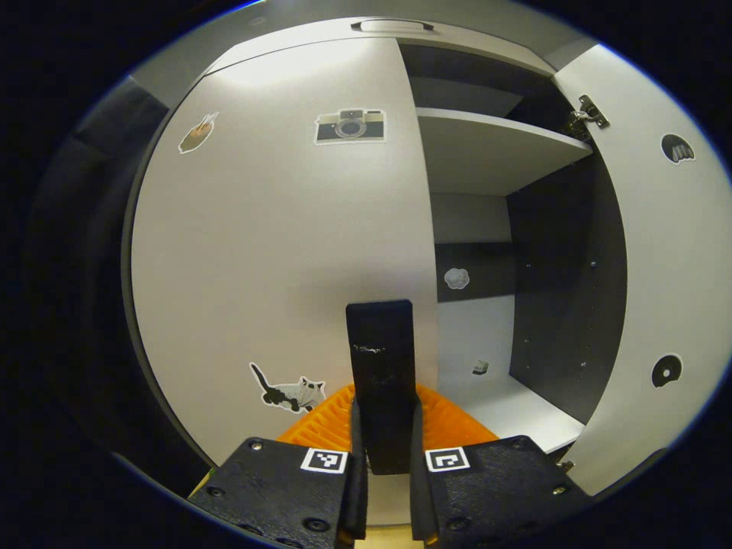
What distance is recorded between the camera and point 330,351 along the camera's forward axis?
14.8cm

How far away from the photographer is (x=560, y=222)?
0.881ft

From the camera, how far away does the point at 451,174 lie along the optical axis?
0.32 meters

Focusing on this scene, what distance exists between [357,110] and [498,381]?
56.7 cm

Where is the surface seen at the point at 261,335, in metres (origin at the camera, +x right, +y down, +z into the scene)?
(-0.071, 0.046, 0.148)

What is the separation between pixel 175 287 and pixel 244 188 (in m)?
0.10

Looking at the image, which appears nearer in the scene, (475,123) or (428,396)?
(428,396)

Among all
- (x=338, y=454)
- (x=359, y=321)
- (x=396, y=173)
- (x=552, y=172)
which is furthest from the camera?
(x=552, y=172)

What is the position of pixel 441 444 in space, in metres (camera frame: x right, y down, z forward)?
(0.027, 0.073, 0.068)

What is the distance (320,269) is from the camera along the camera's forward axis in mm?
147

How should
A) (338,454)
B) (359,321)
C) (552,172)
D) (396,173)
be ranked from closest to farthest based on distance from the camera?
(338,454) → (359,321) → (396,173) → (552,172)

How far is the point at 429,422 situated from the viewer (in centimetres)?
8.6

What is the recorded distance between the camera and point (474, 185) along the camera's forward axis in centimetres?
36.2

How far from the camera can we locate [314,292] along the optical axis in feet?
0.48

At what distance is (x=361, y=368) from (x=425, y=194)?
12.3cm

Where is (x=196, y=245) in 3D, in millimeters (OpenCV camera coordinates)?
(-125, -24, 147)

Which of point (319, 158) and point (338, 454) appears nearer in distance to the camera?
point (338, 454)

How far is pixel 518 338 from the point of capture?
0.41 metres

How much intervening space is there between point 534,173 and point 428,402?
14.54 inches

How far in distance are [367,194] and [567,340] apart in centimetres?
36.2

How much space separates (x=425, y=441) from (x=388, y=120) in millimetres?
214

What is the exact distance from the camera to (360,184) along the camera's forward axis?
14.6 cm

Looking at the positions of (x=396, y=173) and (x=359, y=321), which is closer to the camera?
(x=359, y=321)
